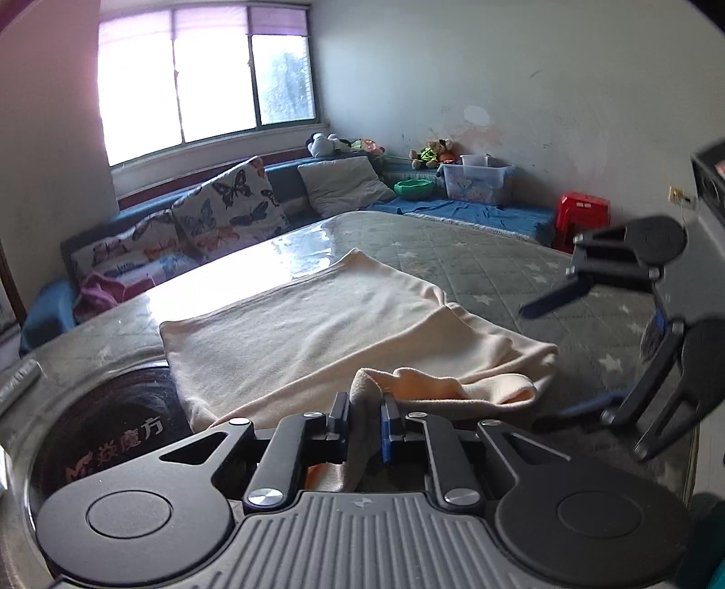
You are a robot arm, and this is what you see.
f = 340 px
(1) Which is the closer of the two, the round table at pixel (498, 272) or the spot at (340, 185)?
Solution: The round table at pixel (498, 272)
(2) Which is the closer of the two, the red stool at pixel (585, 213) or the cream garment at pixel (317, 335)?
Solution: The cream garment
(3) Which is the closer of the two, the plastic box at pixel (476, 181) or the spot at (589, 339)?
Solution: The spot at (589, 339)
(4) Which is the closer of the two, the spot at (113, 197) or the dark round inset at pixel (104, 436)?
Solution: The dark round inset at pixel (104, 436)
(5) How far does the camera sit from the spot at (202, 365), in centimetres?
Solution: 29.4 centimetres
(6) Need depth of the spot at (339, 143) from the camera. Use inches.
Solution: 88.9 inches
